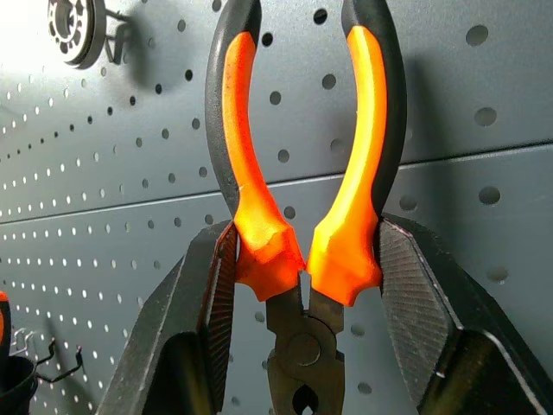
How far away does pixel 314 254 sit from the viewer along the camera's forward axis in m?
0.087

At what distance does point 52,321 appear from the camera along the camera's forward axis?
0.296m

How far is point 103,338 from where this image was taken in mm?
254

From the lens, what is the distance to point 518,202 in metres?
0.106

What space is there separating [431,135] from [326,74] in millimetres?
48

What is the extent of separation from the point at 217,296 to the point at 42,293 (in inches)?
12.12

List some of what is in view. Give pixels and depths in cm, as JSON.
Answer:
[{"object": "pliers", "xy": [266, 229], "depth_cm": 8.8}]

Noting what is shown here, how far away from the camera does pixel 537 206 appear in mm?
103

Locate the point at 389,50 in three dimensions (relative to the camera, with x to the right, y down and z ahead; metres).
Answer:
(0.029, -0.039, 0.085)

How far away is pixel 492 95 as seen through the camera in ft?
0.355

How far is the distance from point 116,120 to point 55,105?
8.1cm

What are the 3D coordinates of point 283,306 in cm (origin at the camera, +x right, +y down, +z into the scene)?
(0.3, 2.6, 9.0)

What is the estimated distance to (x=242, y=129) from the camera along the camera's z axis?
9.0 cm

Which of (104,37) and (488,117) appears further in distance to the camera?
(104,37)

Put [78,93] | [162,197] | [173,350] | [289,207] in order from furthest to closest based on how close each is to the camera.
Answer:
[78,93] > [162,197] > [289,207] > [173,350]

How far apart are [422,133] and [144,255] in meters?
0.171

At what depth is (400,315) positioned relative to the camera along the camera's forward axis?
77 mm
